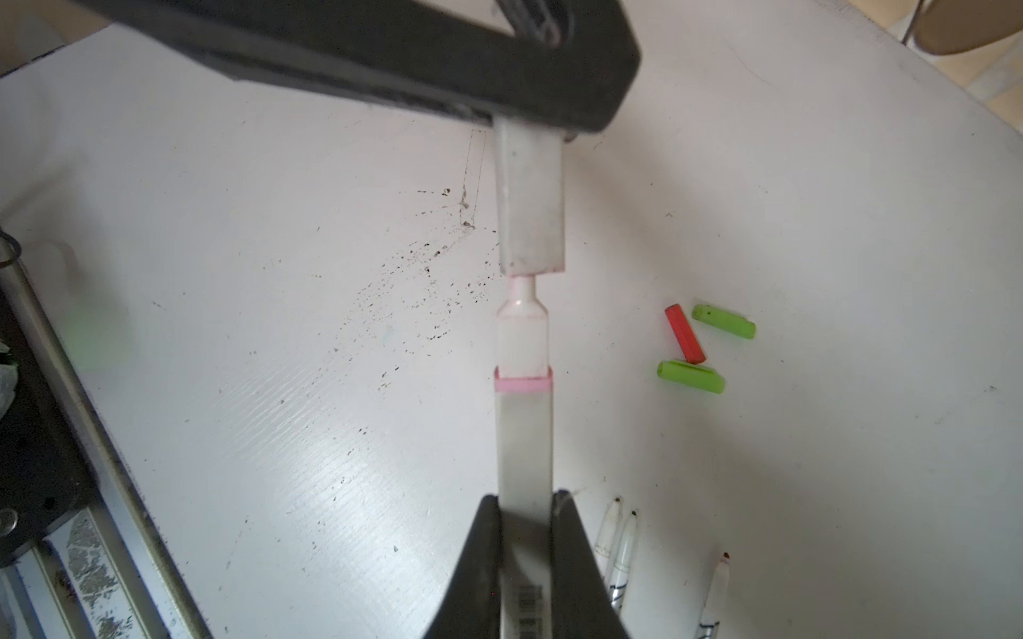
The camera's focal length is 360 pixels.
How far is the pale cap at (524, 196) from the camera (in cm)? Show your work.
Actual size ≈ 1.3 cm
Edges: (497, 197), (563, 195)
Size in pixels = √((563 − 497)² + (197 − 195)²) = 66 px
Depth = focal length × actual size / size in pixels = 360 × 1.3 / 66 = 7.1 cm
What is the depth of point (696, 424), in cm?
24.4
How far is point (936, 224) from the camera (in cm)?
30.3
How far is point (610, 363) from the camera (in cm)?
25.2
